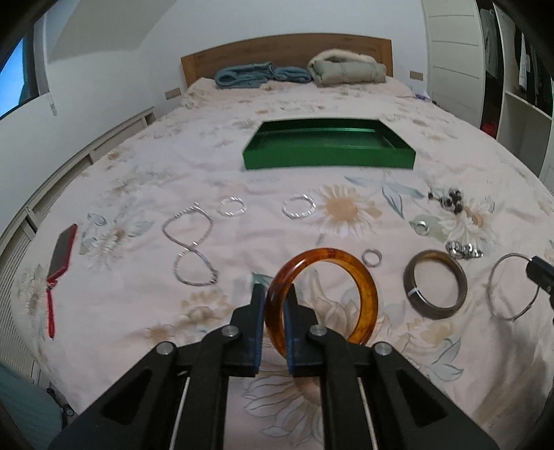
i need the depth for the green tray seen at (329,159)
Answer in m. The depth is 0.320 metres.
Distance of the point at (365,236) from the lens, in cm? The camera is 21.5 centimetres from the point at (365,236).
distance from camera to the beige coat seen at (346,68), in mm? Close to 1021 millimetres.
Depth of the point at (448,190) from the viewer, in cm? 25.5 centimetres, roughly.
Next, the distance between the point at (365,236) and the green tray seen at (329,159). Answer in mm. 162 millimetres or so.
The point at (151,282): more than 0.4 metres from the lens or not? nope
